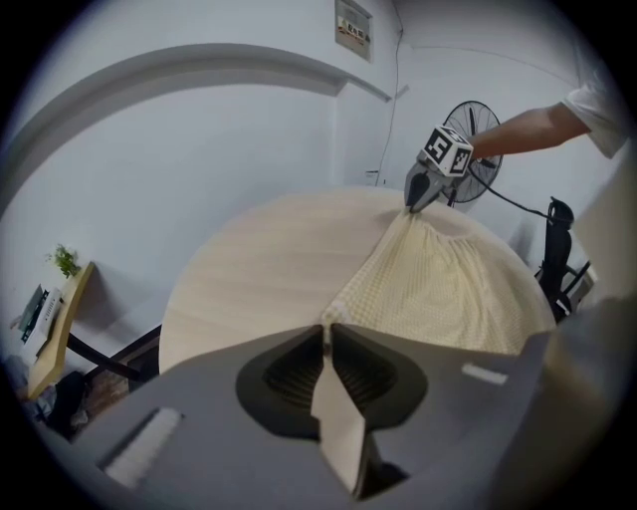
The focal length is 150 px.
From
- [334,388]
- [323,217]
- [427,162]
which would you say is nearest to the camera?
[334,388]

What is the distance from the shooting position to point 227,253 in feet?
1.017

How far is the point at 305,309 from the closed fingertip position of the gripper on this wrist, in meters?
0.114

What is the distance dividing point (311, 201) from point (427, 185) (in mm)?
370

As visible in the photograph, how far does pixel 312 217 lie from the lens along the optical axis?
0.428 m

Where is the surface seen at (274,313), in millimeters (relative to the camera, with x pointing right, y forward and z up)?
(-72, 209, -89)

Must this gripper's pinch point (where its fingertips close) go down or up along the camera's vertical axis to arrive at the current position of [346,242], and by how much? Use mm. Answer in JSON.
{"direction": "up", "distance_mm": 78}

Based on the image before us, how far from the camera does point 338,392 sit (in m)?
0.132

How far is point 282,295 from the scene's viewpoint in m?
0.233

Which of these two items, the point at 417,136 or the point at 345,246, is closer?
the point at 345,246

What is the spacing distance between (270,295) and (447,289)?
31.4 cm

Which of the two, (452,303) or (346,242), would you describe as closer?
(452,303)

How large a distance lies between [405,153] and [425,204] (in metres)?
1.357

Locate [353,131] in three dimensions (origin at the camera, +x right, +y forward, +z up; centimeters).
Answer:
(24.6, 98.9, 96.0)

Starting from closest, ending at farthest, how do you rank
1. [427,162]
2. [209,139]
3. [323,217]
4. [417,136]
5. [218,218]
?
[427,162] < [323,217] < [209,139] < [218,218] < [417,136]

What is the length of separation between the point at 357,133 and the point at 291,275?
1.303 metres

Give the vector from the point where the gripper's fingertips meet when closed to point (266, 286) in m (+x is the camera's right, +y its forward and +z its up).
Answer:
(-0.105, 0.136, -0.004)

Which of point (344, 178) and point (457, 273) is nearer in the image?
point (457, 273)

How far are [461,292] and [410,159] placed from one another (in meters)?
1.518

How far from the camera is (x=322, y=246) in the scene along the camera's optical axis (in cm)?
32.7

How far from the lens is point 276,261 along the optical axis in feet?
0.957

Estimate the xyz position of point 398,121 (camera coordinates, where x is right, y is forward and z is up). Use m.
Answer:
(0.711, 1.048, 1.240)

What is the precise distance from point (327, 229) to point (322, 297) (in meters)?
0.197

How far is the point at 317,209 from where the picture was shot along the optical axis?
470 millimetres

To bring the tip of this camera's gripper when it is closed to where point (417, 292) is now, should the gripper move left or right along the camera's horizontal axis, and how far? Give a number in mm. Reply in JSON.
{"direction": "right", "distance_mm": 148}

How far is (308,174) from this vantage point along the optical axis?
1.032 meters

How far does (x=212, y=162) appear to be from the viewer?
58.6 cm
